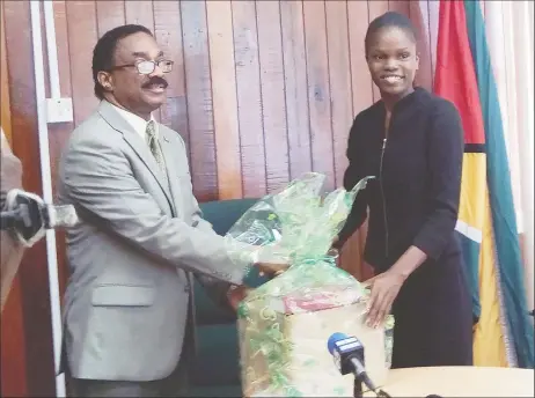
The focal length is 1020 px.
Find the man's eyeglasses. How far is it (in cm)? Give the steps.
Pixel: (148, 66)
Endpoints: (111, 68), (171, 65)
Size in pixels = sqrt((171 - 111)^2 + (68 - 65)^2) = 60 px
Physical size: about 14.9 cm
Depth = focal length * physical size / size in pixels = 1020 * 14.9 / 60 = 253.3 cm
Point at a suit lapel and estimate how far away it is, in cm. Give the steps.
Pixel: (136, 145)
Endpoints: (102, 101), (175, 209)
Size in pixels = sqrt((175 - 102)^2 + (209 - 101)^2) = 130 px
Physical size: about 31.5 cm
Depth = focal length * physical size / size in pixels = 1020 * 31.5 / 130 = 247.2 cm
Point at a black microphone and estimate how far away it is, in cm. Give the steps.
Pixel: (349, 356)
Endpoints: (334, 333), (374, 391)
Size in pixels = sqrt((374 - 334)^2 + (391 - 333)^2) = 70 px
Physical size: about 12.9 cm
Depth = focal length * physical size / size in pixels = 1020 * 12.9 / 70 = 188.0 cm
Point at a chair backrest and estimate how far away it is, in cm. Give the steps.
Pixel: (220, 227)
Endpoints: (206, 324), (227, 200)
Size in pixels = sqrt((227 - 206)^2 + (324 - 200)^2) = 126 px
Physical size: about 38.2 cm
Depth = focal length * physical size / size in pixels = 1020 * 38.2 / 126 = 309.2 cm
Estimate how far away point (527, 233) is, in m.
3.40
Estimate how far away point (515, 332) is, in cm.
329.9
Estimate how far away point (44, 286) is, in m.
3.25
